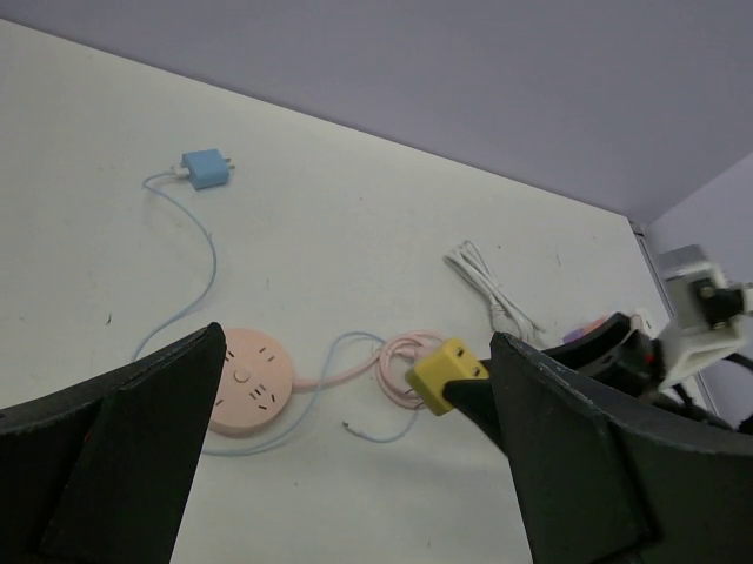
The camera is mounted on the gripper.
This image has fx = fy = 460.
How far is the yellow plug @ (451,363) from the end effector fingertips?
From the fingertips, the distance to the yellow plug @ (451,363) comes to 18.1 cm.
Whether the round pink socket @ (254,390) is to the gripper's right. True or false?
False.
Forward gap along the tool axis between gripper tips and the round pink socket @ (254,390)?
Counting only the direction the gripper points, the round pink socket @ (254,390) is ahead of the jaw tips by 12.0 cm.
